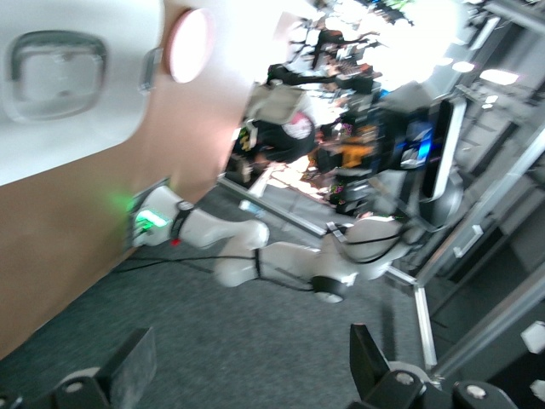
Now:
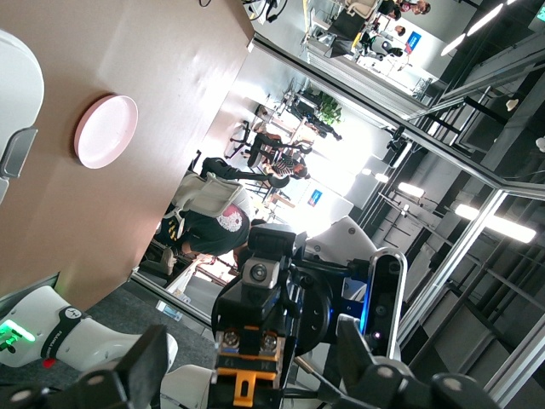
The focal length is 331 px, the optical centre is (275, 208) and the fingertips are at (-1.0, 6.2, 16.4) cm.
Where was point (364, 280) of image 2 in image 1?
[426, 121]
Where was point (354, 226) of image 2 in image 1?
[421, 84]
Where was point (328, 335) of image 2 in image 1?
[394, 164]
